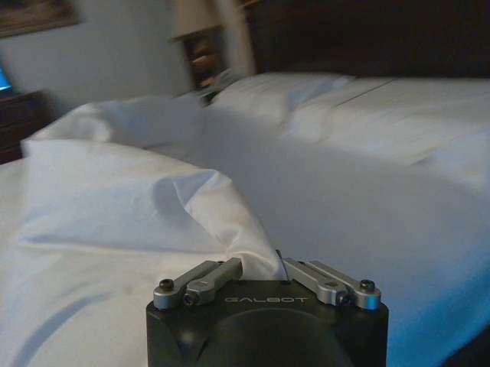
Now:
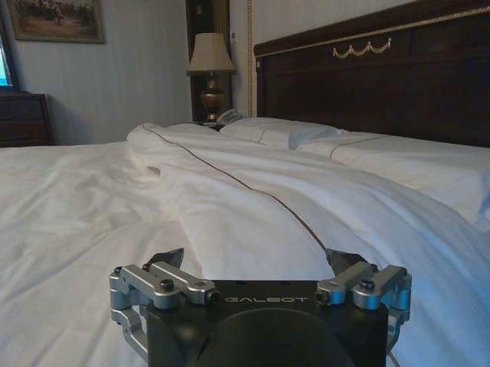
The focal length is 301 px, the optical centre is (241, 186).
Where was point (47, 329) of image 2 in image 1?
out of view
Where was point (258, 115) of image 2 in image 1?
[256, 70]
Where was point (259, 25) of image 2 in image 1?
out of view
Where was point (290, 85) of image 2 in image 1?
[281, 34]
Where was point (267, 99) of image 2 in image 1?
[260, 52]
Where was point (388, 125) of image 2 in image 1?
[392, 66]
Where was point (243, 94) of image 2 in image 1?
[236, 50]
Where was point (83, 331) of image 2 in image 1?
out of view
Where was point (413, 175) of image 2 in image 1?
[415, 135]
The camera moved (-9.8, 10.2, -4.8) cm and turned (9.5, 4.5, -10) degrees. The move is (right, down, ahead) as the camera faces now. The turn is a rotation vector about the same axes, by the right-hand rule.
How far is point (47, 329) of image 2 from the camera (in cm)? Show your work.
Match in image 1: out of view, so can't triangulate
Estimated depth: about 36.1 cm
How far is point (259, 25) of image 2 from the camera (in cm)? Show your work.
Match in image 1: out of view, so can't triangulate
Estimated depth: about 219.6 cm
